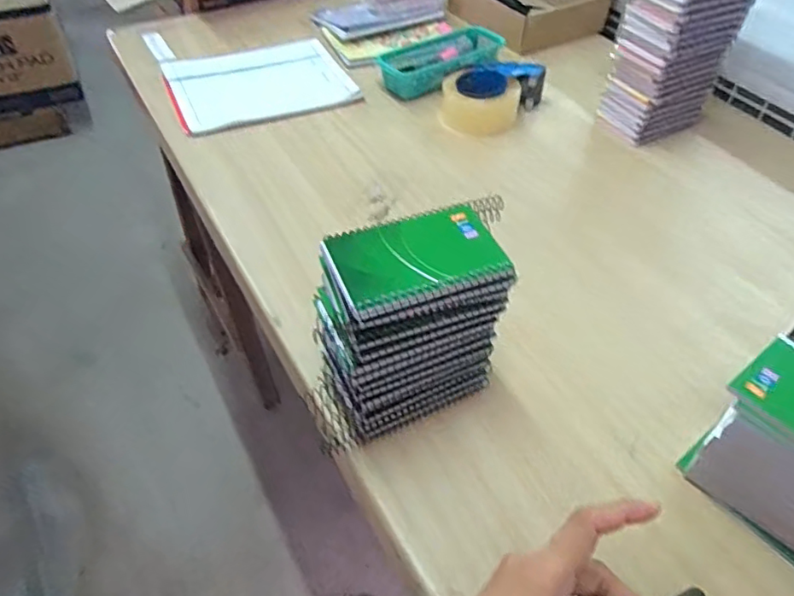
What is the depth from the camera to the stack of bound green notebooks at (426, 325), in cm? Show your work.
Edge pixels: (499, 196), (328, 452)
Physical size across the line of sight ≈ 26.5 cm
Apparent size = √((499 - 328)² + (452 - 196)²) = 308 px
Focal length ≈ 580 px
Distance from the camera = focal length × physical size / apparent size = 580 × 26.5 / 308 = 49.9 cm
